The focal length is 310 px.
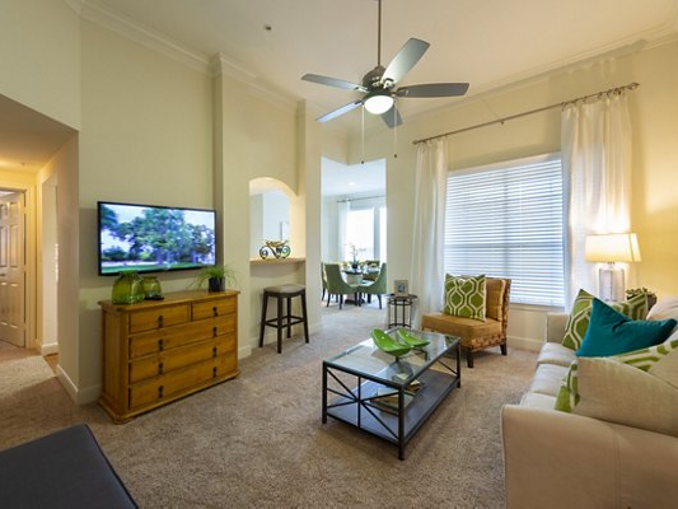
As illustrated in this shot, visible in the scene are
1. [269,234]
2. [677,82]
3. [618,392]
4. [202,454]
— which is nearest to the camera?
[618,392]

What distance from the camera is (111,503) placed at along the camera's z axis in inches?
33.2

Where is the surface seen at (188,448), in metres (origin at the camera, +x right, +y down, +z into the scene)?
(-0.94, 1.20, 1.85)

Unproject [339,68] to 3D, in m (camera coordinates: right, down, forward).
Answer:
(-0.01, -2.06, 3.40)

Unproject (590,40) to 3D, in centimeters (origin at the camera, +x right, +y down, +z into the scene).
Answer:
(241, -206, 311)

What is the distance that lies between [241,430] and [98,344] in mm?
1466

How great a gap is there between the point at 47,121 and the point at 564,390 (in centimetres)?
350

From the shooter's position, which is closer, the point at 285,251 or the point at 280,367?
the point at 280,367

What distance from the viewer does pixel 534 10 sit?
8.76ft

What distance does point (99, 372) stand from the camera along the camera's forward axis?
244 centimetres

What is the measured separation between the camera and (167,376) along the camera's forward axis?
92.0 inches

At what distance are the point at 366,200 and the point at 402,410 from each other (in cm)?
753

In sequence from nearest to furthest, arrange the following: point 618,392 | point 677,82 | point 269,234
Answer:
point 618,392
point 677,82
point 269,234

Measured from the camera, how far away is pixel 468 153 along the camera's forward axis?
13.6 ft

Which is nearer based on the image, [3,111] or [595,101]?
[3,111]

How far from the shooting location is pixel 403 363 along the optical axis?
2155 millimetres

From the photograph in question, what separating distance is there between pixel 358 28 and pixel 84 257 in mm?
3064

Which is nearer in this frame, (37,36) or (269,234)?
(37,36)

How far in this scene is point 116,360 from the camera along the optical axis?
218 centimetres

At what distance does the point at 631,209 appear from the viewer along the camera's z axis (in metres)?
3.24

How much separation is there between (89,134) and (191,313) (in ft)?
5.46

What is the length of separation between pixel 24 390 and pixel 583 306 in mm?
4681

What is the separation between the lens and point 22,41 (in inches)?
72.8
